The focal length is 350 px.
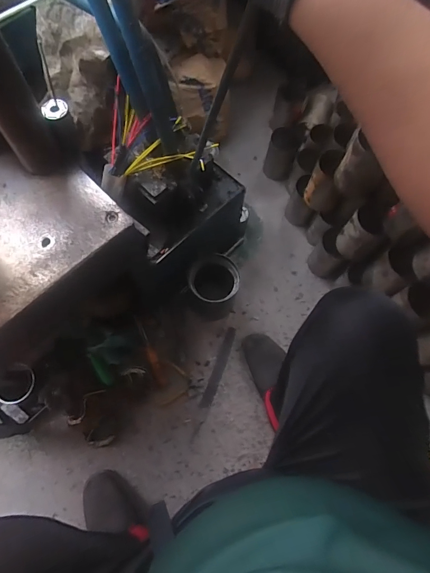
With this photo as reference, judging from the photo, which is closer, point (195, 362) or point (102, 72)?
point (102, 72)

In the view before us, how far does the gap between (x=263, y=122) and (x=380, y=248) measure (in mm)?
669

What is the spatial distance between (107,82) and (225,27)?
56.9cm

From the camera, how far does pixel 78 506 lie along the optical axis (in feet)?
2.564

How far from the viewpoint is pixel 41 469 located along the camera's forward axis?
801 millimetres

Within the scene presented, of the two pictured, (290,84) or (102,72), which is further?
(290,84)

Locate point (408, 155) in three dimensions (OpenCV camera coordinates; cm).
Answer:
(13.7, -9.3, 25.0)

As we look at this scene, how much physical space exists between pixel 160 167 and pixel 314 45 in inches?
18.34

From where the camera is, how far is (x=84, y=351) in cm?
82.8

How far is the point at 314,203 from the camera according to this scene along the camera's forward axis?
2.984 feet

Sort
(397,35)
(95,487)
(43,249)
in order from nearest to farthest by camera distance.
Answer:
(397,35), (43,249), (95,487)

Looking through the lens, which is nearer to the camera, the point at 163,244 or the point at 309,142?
the point at 163,244

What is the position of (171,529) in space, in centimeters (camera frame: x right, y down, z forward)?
(-5.3, 29.7, 43.0)

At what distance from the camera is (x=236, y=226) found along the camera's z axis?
0.945 metres

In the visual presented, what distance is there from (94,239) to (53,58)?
0.389 meters

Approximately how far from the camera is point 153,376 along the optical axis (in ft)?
2.867

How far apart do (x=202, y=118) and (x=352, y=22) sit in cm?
88.6

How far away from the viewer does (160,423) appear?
0.852m

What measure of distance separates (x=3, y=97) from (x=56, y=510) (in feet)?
2.623

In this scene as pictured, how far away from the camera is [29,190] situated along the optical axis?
547 mm

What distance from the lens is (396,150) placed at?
25.4 cm

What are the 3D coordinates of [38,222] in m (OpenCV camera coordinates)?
(-0.267, -0.097, 0.534)

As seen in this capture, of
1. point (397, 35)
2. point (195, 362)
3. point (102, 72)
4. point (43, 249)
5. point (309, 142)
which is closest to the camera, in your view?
point (397, 35)
